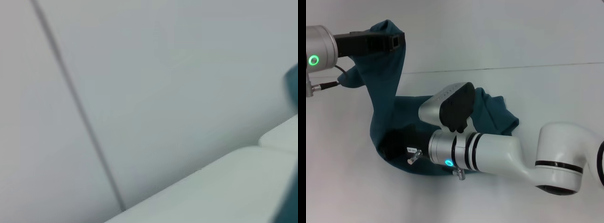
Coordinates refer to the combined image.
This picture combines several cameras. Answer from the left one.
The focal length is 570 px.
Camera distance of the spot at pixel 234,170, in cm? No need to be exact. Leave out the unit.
65
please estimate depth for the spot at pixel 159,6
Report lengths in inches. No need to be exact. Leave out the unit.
26
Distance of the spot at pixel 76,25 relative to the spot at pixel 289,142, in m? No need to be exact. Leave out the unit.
0.28
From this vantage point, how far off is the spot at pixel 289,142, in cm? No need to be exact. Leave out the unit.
67
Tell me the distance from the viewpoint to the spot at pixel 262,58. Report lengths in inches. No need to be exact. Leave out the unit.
29
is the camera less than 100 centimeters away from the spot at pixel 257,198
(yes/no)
Yes.
